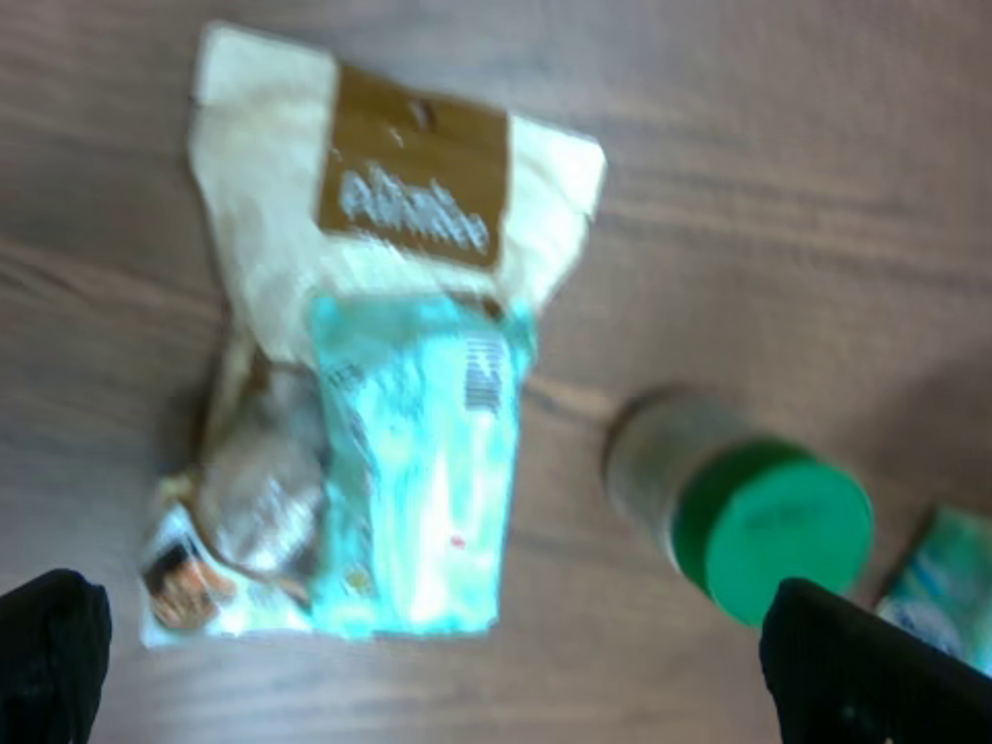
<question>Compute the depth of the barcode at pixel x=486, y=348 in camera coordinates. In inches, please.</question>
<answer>Approx. 9 in</answer>
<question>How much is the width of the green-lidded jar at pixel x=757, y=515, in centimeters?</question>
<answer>Approx. 6 cm</answer>
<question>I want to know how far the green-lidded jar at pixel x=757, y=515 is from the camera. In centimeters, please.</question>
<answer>Approx. 23 cm</answer>
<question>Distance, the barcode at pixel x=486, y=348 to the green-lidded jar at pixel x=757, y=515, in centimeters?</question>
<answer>Approx. 11 cm</answer>
